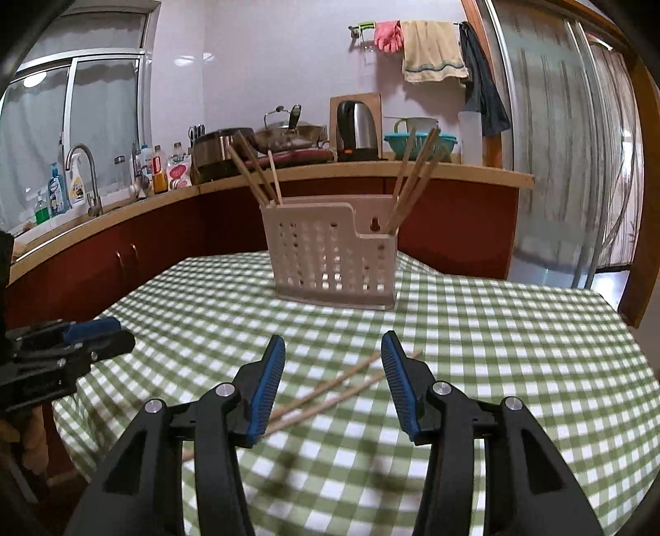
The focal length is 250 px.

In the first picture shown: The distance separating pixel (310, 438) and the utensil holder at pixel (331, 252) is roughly 0.218 meters.
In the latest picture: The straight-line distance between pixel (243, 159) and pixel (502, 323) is 1.130 meters.
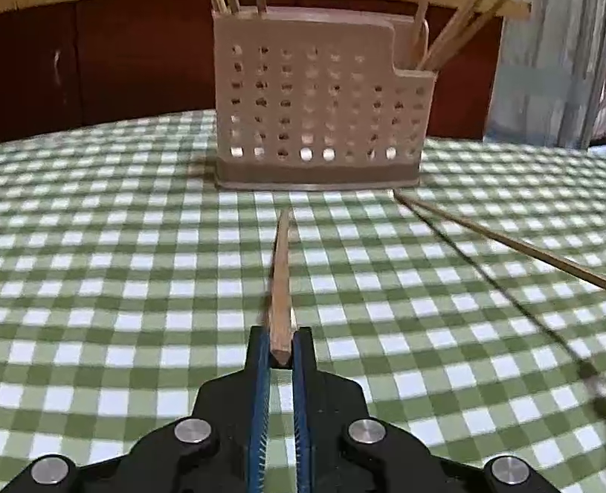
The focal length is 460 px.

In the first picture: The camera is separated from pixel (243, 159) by 1.004 meters.
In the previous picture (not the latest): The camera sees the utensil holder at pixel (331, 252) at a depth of 0.320 meters.
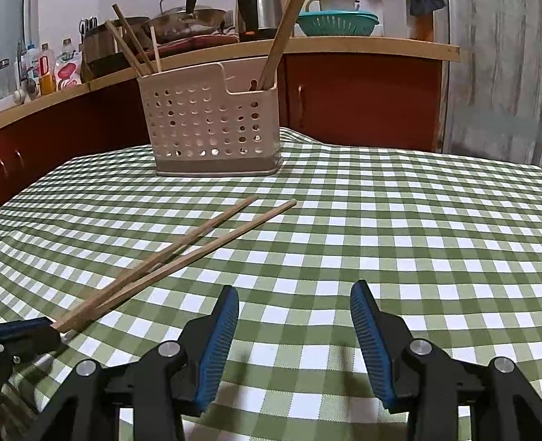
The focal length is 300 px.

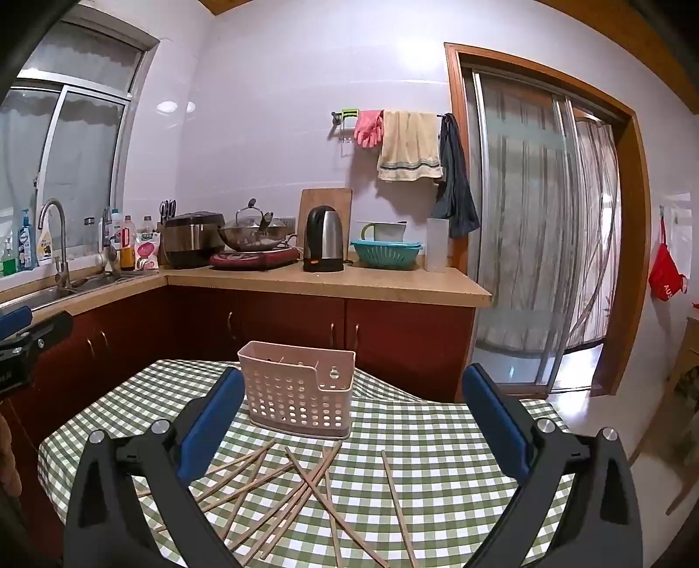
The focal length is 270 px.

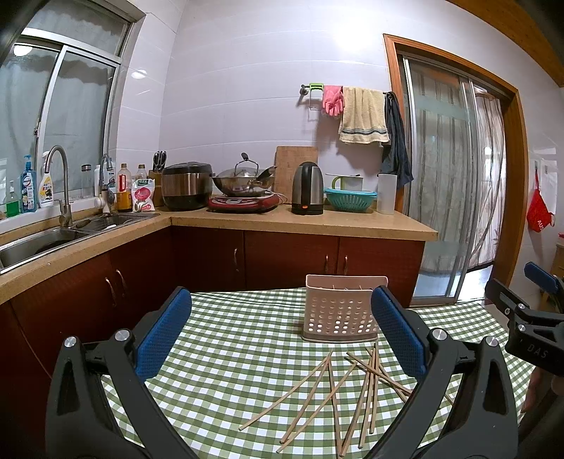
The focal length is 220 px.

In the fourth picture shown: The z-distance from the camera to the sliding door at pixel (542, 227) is 1.305 meters.
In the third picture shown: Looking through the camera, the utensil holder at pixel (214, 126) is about 0.341 meters away.
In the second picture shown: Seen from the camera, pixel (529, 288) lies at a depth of 0.291 meters.
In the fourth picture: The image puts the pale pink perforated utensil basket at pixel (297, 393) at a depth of 0.388 meters.
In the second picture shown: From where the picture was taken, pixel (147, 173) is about 0.398 meters away.
